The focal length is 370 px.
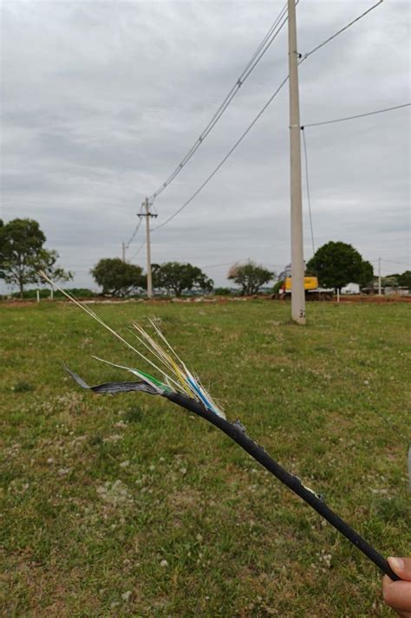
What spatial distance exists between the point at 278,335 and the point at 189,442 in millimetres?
5880

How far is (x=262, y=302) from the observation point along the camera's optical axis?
2366 centimetres

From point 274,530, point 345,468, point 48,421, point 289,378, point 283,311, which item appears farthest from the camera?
point 283,311

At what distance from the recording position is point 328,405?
5.14 metres

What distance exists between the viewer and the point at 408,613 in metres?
1.04

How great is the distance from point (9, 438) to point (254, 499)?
2658mm

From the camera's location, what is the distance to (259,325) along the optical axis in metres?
11.3

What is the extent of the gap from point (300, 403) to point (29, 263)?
106 ft

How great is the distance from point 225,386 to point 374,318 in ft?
32.3

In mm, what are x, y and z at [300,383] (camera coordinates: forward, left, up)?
(6062, -1538, -1208)

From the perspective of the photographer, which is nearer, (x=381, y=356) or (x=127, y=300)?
(x=381, y=356)

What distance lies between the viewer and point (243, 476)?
11.4 feet

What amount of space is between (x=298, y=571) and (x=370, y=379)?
443 cm

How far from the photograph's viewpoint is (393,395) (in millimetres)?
5531

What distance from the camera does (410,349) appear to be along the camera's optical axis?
8344 mm

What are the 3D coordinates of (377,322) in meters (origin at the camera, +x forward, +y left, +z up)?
(12.52, -5.76, -0.46)

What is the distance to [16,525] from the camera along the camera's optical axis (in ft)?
9.04

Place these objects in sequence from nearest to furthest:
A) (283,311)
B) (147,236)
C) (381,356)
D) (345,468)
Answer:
(345,468)
(381,356)
(283,311)
(147,236)

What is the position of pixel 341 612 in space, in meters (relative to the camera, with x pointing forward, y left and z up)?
(2.17, -0.79, -1.76)

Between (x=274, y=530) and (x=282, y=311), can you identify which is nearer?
(x=274, y=530)

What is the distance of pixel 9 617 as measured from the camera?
2100mm

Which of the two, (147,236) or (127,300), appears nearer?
(127,300)

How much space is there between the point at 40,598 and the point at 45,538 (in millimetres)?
463
